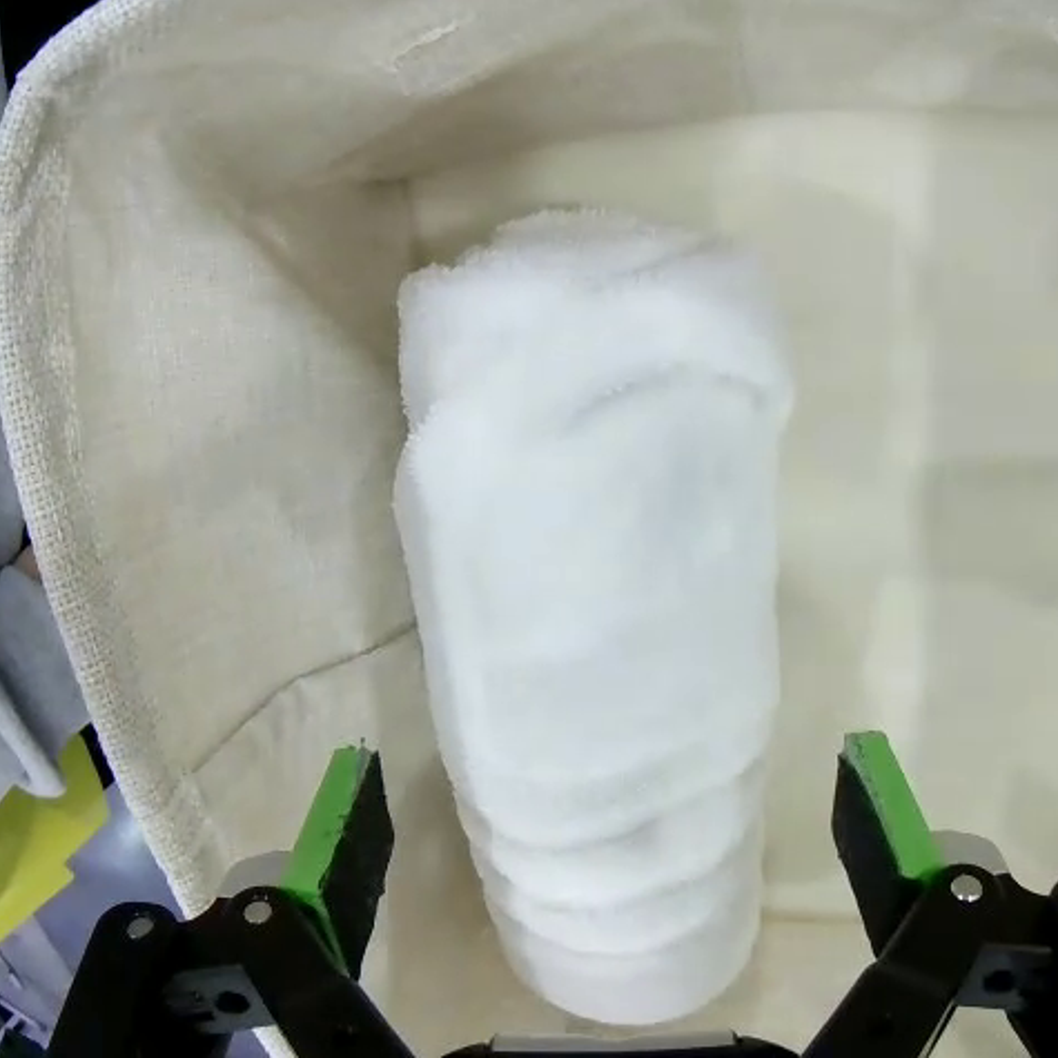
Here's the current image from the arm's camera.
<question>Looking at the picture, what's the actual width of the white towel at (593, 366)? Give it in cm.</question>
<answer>7.7 cm</answer>
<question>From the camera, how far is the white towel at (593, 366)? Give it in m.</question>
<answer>0.138 m</answer>
